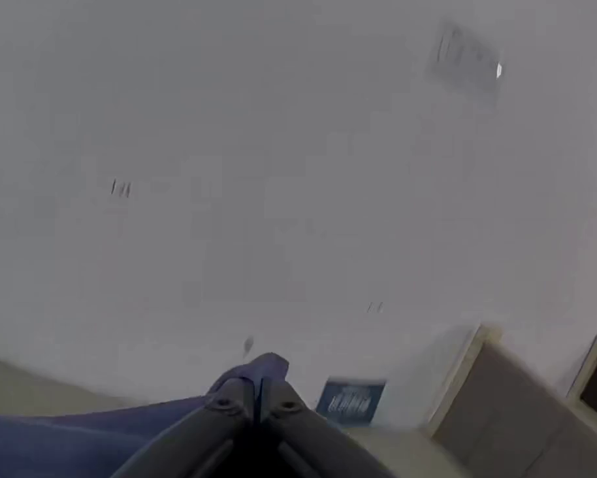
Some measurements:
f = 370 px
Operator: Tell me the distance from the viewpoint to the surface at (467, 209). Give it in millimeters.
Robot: 865
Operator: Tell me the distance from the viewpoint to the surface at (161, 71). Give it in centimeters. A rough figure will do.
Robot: 61
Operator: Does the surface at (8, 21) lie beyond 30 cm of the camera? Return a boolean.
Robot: true
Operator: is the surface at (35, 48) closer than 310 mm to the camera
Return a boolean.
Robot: false
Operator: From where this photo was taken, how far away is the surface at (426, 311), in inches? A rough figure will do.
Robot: 36
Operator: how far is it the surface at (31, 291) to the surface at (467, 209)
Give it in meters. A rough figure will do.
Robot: 1.03
